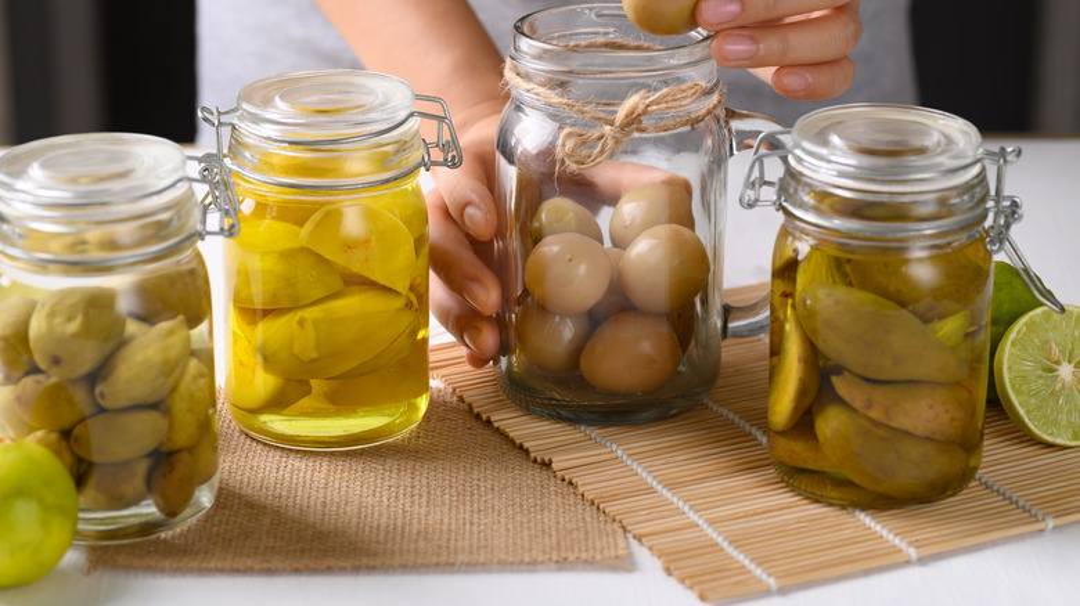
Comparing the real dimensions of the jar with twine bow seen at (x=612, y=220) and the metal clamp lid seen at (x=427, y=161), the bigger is the jar with twine bow.
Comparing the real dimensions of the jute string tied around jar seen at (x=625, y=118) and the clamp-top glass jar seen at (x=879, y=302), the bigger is the clamp-top glass jar.
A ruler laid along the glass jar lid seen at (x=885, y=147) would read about 5.5 centimetres.
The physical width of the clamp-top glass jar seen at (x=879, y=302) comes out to 8.5 centimetres.
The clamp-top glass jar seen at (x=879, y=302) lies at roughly 56.9 centimetres from the camera.
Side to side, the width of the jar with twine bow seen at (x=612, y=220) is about 7.4 centimetres.
